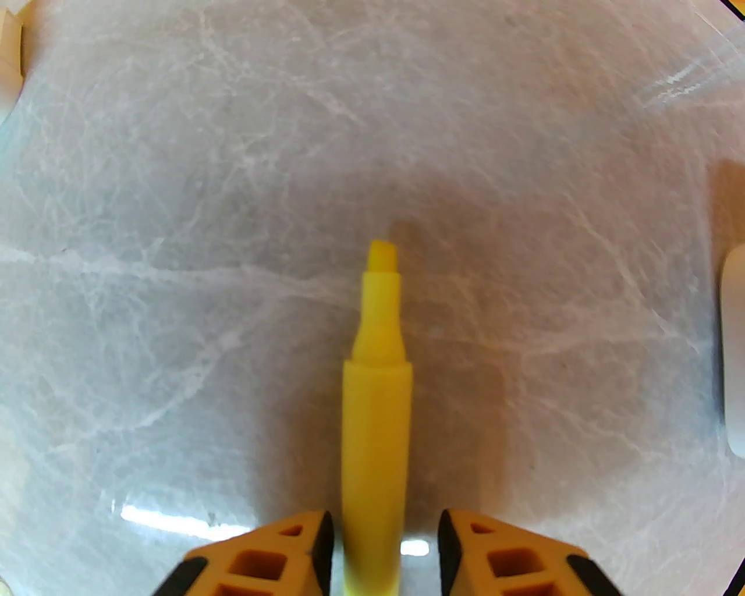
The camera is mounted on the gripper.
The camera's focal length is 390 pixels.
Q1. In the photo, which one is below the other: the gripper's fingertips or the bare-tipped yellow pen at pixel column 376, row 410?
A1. the gripper's fingertips

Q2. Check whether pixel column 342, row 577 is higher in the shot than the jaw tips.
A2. no

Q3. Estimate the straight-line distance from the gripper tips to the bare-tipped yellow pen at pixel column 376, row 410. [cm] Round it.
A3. 3 centimetres

